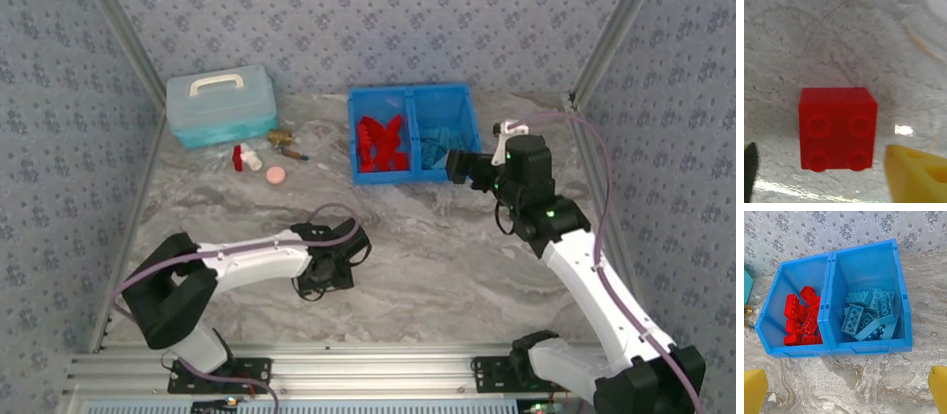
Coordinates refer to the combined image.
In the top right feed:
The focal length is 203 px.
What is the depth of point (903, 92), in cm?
9.8
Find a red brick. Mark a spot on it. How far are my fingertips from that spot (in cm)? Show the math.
Where the fingertips would meet: pixel (819, 155), depth ~ 9.3 cm
Red brick: pixel (837, 129), depth ~ 8.3 cm
Ahead = object depth - fingertip depth = 8.3 - 9.3 = -1.0 cm
Right of the fingertips ~ 0.7 cm
Down from the fingertips ~ -1.5 cm
Distance = sqrt(ahead**2 + right**2 + down**2) = sqrt((-1.0)**2 + 0.7**2 + (-1.5)**2) = 1.9 cm
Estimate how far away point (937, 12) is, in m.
0.088
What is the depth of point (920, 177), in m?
0.061
